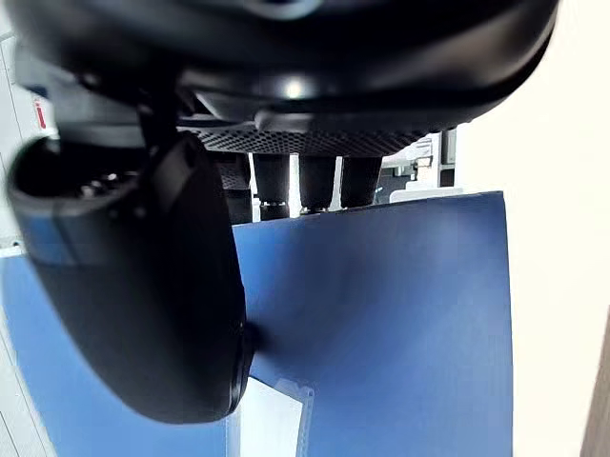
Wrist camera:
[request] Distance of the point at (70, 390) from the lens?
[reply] 11.0cm
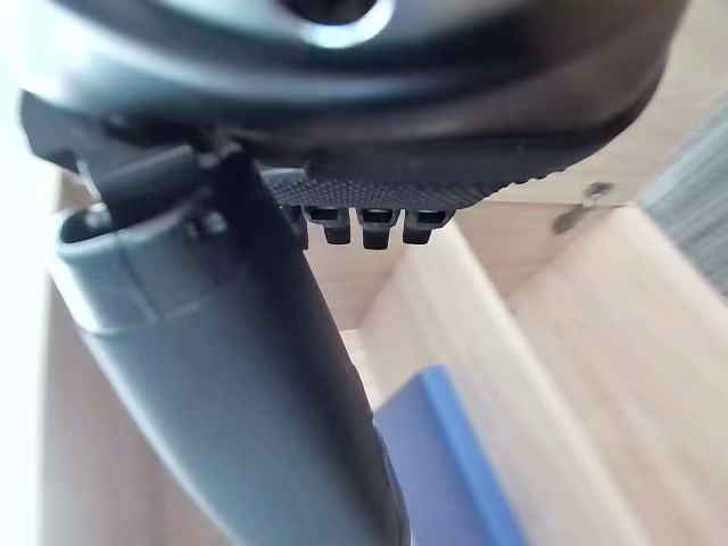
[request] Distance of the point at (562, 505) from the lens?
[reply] 24.2cm
